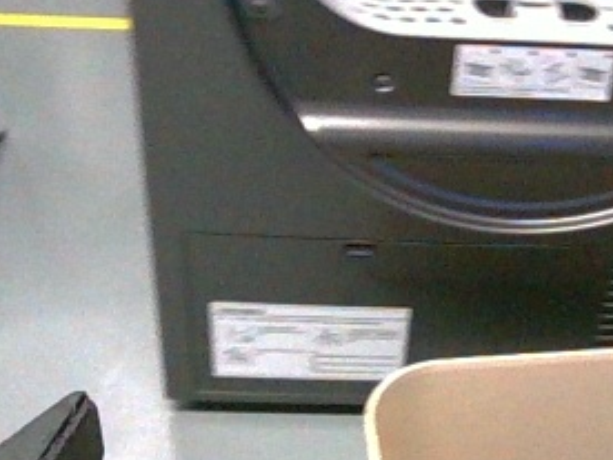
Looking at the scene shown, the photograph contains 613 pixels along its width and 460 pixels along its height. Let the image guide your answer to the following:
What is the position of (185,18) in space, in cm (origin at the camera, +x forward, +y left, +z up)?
(64.0, 8.4, 14.8)

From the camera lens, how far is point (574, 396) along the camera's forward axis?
21.67 inches

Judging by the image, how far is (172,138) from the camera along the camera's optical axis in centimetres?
68.3

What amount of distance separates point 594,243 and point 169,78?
36.4 cm

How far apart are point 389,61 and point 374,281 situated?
18.4 cm

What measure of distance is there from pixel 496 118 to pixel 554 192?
0.261ft

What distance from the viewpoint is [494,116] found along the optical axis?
675mm

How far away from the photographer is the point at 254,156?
68.8cm

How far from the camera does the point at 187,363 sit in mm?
784

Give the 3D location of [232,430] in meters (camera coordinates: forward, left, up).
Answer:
(0.814, 0.067, -0.184)

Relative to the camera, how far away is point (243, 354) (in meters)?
0.78

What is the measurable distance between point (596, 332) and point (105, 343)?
1.608 ft

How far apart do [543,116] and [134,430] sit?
452 mm

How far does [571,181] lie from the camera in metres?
0.69

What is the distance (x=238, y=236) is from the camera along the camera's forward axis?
2.349ft

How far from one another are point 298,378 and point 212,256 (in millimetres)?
147

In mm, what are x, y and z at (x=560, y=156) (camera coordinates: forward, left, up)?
(684, -199, 57)

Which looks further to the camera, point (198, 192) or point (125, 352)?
point (125, 352)

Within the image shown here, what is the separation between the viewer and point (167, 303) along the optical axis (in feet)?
2.46
